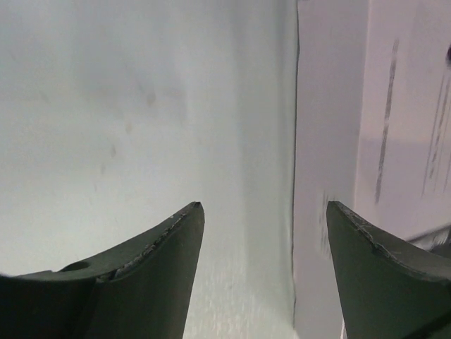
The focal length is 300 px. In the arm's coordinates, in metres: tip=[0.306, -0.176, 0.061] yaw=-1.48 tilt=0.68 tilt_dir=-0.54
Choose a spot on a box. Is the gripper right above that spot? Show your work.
Box: at (430, 102)
Where the gripper would land: (228, 173)
Error right in the image ≈ 0.099 m
Error up in the image ≈ 0.046 m
Image right, in the arm's axes = (cos(yaw), sin(yaw)) = (cos(-1.48), sin(-1.48)) = (0.091, -0.996)
Image up, in the arm's axes = (-sin(yaw), cos(yaw)) = (0.996, 0.091)
Move = error right × image right + error up × image up = 0.099 × (0.091, -0.996) + 0.046 × (0.996, 0.091) = (0.055, -0.094) m
New position = tip + move = (0.306, -0.176) + (0.055, -0.094) = (0.361, -0.270) m
Length of the move = √(0.055² + (-0.094)²) = 0.109 m
Lined up (within 0.02 m)? 0.109 ≥ 0.02, so no
